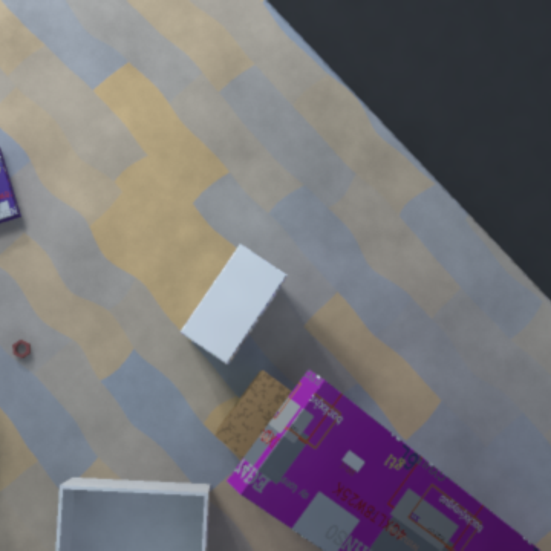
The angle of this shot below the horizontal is 85 deg.
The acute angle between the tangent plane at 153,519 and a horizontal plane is 0 deg.
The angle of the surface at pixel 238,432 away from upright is 90 deg.
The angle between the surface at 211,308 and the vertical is 90 deg.
